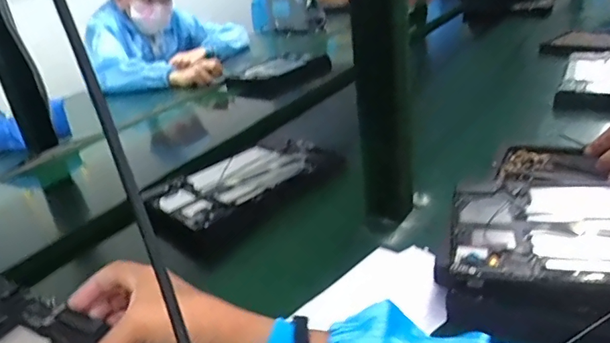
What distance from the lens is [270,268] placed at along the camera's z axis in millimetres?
566

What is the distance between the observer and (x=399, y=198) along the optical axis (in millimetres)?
528

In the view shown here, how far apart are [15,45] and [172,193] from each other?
0.421 metres

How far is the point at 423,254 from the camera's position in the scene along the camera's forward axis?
0.478 meters

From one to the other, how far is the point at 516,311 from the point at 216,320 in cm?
22.1

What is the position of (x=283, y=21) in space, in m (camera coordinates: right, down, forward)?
(-0.076, -0.540, 1.760)

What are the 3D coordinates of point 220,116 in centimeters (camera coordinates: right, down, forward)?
(-27.2, -17.7, 158.6)

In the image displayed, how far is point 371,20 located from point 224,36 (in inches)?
46.26

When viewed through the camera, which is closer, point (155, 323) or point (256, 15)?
point (155, 323)

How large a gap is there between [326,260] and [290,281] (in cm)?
4.7

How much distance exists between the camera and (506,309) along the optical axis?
0.365 m

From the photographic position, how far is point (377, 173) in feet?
1.715

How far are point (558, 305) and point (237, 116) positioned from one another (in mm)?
1318

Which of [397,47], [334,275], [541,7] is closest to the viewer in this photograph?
[397,47]

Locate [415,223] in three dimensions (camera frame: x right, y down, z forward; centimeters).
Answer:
(12.0, 5.7, 53.4)

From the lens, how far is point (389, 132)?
497 mm

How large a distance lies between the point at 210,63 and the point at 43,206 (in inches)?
19.21

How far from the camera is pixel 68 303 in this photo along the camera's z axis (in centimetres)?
33.1

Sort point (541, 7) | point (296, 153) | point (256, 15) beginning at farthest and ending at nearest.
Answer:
1. point (256, 15)
2. point (541, 7)
3. point (296, 153)

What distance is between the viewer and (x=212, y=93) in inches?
47.58

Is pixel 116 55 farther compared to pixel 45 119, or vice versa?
pixel 116 55

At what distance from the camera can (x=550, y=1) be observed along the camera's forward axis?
1.493m

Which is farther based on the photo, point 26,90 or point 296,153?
point 26,90
